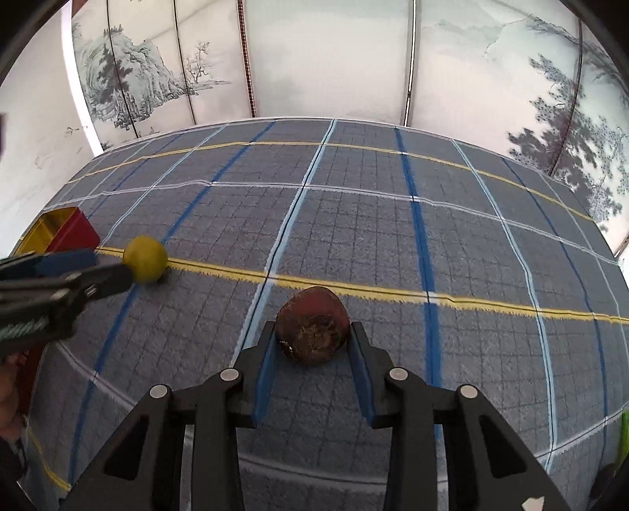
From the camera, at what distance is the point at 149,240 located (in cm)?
14.2

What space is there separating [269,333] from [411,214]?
154 millimetres

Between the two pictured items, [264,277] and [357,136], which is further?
[357,136]

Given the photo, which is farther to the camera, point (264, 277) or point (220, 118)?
point (220, 118)

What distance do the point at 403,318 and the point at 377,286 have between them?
26 mm

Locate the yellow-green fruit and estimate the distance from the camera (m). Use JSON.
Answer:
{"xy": [146, 258], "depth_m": 0.135}

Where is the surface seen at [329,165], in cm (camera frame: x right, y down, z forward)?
(1.9, -11.0, 24.7)

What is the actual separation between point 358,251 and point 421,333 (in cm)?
7.0

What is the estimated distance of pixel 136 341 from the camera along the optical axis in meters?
0.124

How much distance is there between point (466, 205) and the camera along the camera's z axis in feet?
0.657

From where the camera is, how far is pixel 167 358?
11.8cm

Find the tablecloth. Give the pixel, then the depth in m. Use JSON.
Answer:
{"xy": [393, 244], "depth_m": 0.169}

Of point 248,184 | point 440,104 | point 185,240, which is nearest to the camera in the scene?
point 185,240

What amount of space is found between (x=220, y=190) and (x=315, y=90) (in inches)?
23.07

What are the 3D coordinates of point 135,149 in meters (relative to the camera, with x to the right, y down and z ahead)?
(-0.406, -0.270, 0.395)

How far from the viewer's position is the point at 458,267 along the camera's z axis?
0.153 metres

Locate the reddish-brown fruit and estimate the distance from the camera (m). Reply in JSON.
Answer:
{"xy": [313, 326], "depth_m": 0.102}

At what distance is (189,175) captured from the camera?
257 millimetres

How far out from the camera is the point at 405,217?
7.40 inches

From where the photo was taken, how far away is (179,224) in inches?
7.68
